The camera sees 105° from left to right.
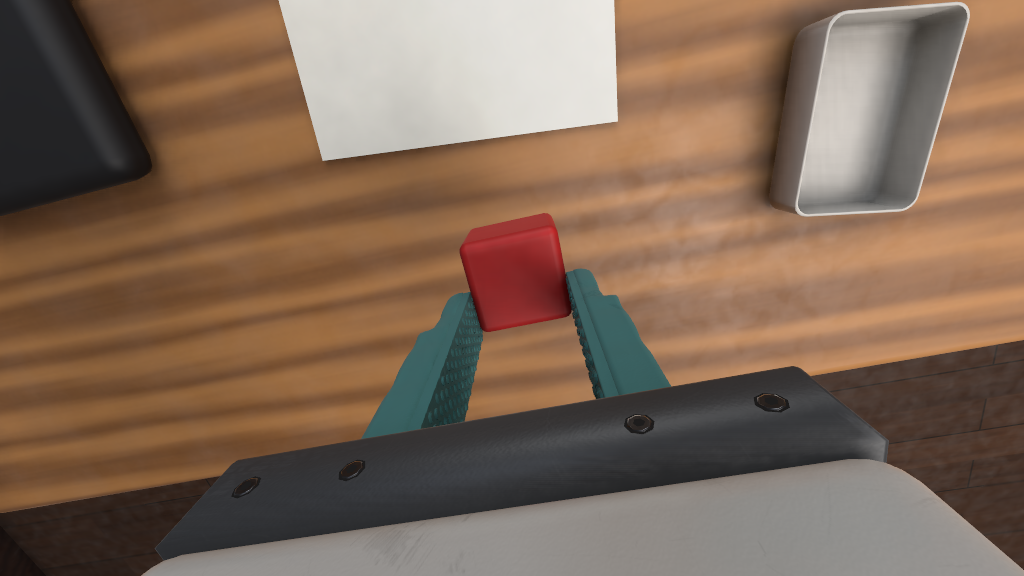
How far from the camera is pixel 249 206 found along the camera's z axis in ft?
1.037

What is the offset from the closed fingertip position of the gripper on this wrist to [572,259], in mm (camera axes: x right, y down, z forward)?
(44, -31, 138)

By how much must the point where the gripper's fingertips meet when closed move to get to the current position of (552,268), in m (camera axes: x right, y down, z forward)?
(0.012, -0.016, -0.013)

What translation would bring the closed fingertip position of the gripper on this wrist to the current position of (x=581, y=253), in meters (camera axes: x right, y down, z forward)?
(0.051, -0.036, 0.136)

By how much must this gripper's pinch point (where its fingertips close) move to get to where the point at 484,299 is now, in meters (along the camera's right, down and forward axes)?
(-0.018, -0.003, -0.007)

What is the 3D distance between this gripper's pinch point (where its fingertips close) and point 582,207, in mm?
150

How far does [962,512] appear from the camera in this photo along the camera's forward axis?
1.358 meters

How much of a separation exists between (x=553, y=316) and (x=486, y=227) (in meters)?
0.055

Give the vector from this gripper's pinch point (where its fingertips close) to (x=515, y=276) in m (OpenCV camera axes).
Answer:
(-0.004, -0.013, -0.011)

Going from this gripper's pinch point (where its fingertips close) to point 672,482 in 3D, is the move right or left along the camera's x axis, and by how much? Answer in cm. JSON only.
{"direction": "right", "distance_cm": 1.7}

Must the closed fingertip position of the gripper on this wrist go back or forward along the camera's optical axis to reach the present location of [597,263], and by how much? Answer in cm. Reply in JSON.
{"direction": "forward", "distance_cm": 13.8}

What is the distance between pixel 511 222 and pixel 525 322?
0.163 feet

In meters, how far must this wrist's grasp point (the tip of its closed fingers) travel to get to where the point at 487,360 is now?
0.184

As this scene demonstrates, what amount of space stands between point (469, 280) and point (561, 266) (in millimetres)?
41

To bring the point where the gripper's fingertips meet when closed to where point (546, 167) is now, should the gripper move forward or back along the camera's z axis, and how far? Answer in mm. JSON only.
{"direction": "forward", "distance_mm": 113}

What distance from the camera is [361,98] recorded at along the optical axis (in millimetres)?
283

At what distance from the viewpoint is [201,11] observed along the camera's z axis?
10.64 inches

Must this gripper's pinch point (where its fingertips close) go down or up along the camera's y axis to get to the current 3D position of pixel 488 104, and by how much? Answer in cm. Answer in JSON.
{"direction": "up", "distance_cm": 13.8}

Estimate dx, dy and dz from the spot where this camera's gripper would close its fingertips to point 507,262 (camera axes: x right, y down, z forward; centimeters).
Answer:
(-0.7, -1.9, -1.3)

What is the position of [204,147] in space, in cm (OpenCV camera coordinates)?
(-23.3, -10.7, 30.1)
